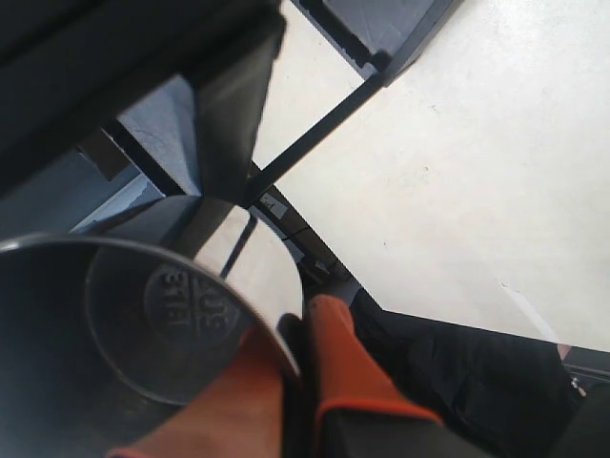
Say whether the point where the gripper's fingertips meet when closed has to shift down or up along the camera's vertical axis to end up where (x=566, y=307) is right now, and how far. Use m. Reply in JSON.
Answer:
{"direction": "down", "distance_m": 0.046}

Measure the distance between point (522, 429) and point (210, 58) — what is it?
66.4 cm

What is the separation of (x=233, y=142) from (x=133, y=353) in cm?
6.7

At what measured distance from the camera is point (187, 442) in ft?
0.200

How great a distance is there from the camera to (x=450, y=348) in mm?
696

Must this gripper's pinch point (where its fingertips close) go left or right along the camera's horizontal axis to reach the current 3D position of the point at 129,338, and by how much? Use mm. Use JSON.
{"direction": "left", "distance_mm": 49}

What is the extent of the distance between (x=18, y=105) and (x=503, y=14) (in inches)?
9.62

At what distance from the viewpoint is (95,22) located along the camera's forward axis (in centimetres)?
6.4

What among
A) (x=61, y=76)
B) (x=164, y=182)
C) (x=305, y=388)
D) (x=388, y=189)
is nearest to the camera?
(x=61, y=76)

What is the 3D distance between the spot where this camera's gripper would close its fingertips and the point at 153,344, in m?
0.047

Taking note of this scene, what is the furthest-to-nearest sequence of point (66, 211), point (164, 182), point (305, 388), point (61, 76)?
point (66, 211), point (164, 182), point (305, 388), point (61, 76)

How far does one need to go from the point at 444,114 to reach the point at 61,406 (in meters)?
0.285

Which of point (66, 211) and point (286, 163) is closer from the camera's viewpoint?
point (286, 163)

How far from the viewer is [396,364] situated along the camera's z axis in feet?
2.611

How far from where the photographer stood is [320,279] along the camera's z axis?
5.710 ft

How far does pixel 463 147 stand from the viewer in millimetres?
336

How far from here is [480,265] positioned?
1.409 ft

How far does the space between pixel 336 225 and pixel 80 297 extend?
518mm

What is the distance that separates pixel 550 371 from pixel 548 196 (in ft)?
1.179

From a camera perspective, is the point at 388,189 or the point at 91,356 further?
the point at 388,189

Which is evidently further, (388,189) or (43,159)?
(388,189)

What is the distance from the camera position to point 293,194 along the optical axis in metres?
0.671

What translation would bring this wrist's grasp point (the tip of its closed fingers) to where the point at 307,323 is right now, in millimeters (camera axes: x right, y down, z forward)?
(1, -7, -16)

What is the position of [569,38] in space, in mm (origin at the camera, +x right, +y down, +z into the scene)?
(127, -81, 226)

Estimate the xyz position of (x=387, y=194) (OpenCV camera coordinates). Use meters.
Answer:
(0.083, -0.015, 0.467)

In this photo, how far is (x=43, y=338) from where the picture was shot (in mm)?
121

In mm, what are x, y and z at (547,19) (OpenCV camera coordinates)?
(117, -91, 228)
